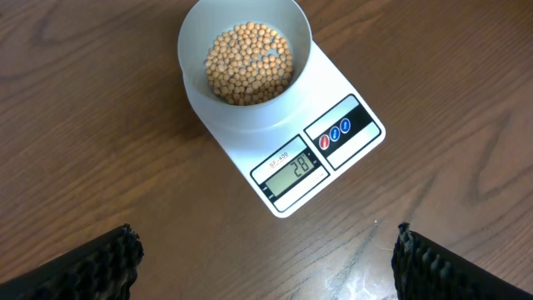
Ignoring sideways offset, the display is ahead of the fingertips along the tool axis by 18cm.
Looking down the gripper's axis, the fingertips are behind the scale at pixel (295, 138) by 19cm.
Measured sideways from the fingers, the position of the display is 3cm right.
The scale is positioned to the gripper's right.
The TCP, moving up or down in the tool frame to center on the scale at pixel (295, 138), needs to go 4cm down.
